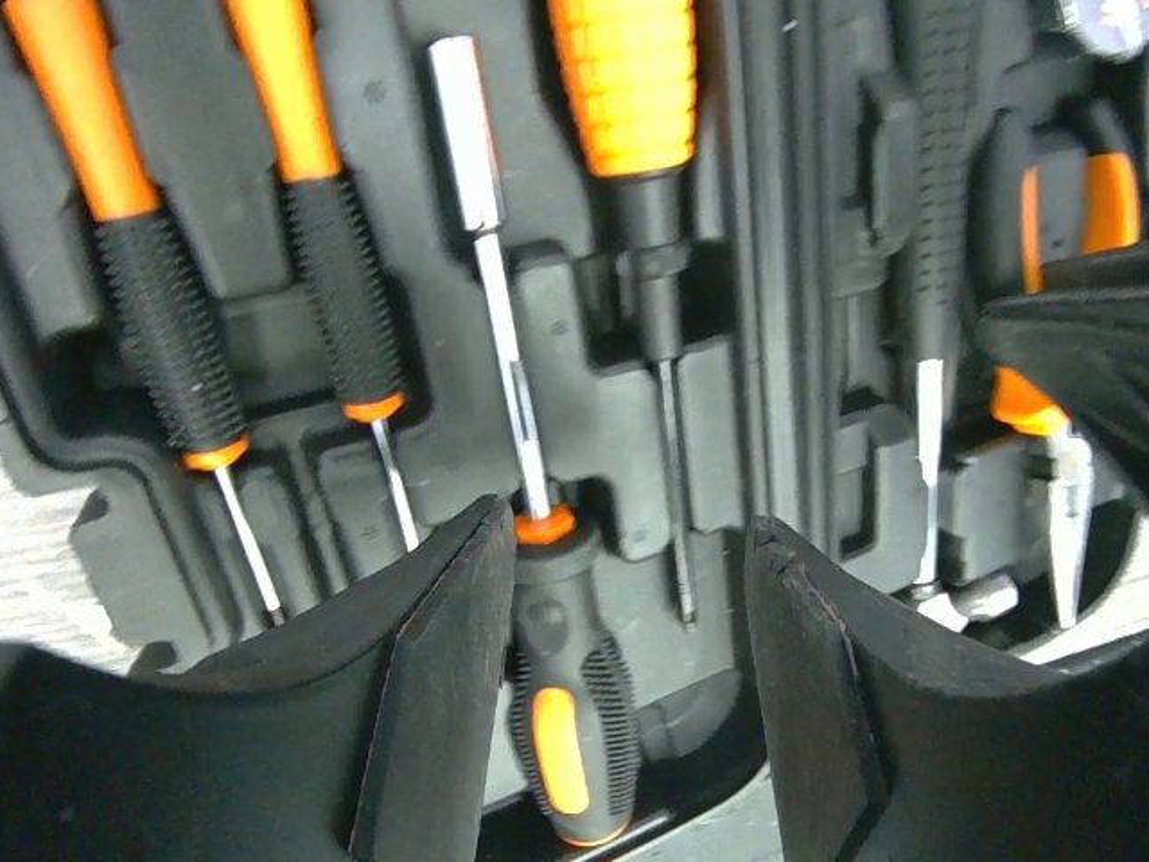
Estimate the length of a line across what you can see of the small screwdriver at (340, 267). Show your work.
Physical size ≈ 1.4 cm
Endpoints: (302, 279), (378, 257)
Size in pixels = √((378 − 302)² + (279 − 257)²) = 79 px
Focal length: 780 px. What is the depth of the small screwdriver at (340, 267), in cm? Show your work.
Depth = focal length × physical size ÷ size in pixels = 780 × 1.4 ÷ 79 = 13.8 cm
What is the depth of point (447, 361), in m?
0.157
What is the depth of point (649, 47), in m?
0.145
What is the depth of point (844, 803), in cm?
7.5
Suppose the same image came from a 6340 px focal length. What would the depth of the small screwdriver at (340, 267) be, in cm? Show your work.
Depth = focal length × physical size ÷ size in pixels = 6340 × 1.4 ÷ 79 = 112.4 cm
